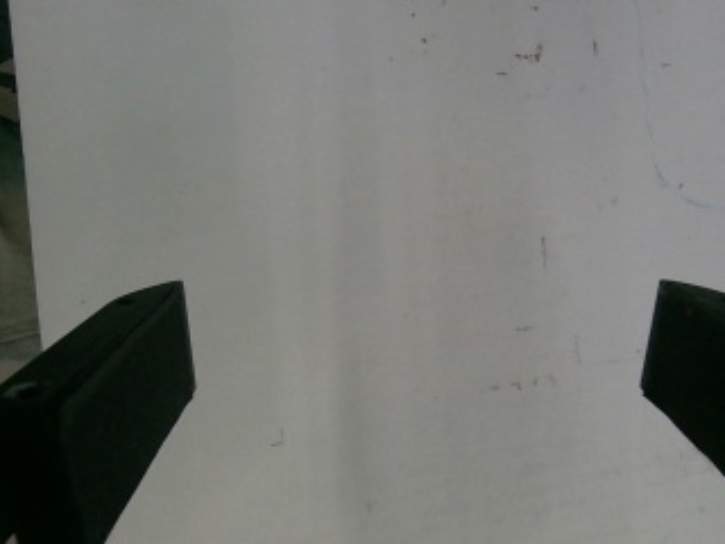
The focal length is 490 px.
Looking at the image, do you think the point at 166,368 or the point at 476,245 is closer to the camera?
the point at 166,368

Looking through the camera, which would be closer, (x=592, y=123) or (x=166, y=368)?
(x=166, y=368)

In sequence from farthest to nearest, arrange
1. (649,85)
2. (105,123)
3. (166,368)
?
(649,85), (105,123), (166,368)

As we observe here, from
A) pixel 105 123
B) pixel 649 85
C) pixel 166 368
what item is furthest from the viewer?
pixel 649 85

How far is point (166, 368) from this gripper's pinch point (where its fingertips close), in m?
0.05

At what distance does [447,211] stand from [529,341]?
76 mm

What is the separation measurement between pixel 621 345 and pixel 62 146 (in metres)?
0.28

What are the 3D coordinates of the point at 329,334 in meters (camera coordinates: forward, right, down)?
(0.235, -0.015, 0.030)

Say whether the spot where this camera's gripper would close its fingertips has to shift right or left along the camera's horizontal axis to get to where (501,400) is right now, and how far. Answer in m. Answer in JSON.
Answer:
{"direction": "right", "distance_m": 0.058}

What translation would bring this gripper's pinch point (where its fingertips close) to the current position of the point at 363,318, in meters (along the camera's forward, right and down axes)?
(0.124, -0.011, 0.016)

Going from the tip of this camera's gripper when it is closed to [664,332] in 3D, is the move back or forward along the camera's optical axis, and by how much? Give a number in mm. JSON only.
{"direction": "back", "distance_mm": 21}

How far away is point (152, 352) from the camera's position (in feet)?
0.27

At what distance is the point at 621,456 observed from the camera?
24.8 centimetres

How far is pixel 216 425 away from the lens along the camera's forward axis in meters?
0.23

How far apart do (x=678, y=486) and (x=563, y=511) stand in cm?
6.4

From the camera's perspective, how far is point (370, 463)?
0.777ft

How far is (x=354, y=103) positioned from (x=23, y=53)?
0.15m

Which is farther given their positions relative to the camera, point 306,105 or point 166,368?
point 306,105

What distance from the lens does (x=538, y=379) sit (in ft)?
0.80

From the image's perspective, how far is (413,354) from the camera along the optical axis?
0.24 m

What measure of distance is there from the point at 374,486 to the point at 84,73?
0.770 feet

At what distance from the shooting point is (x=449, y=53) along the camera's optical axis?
238 mm

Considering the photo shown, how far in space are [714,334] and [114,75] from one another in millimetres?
247

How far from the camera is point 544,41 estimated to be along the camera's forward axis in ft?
0.80

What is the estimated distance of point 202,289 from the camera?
9.05 inches

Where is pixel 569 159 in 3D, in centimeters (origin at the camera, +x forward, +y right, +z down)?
(24.4, 10.4, -5.6)

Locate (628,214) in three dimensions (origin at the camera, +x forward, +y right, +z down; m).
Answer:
(0.247, 0.136, -0.029)
